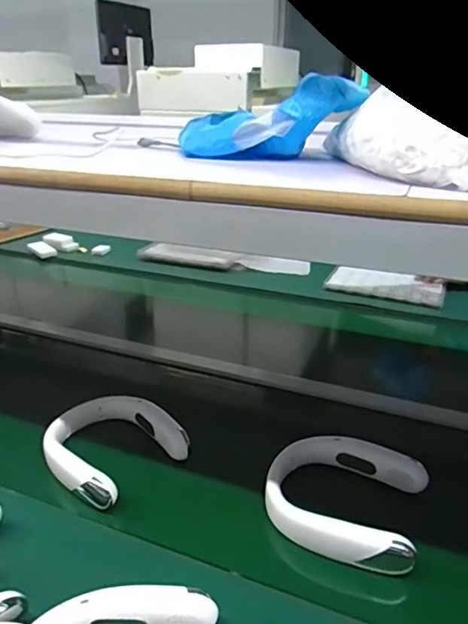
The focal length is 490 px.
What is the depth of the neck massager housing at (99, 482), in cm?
80.4
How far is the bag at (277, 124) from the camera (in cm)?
55.2
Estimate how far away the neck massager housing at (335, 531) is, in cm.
69.9
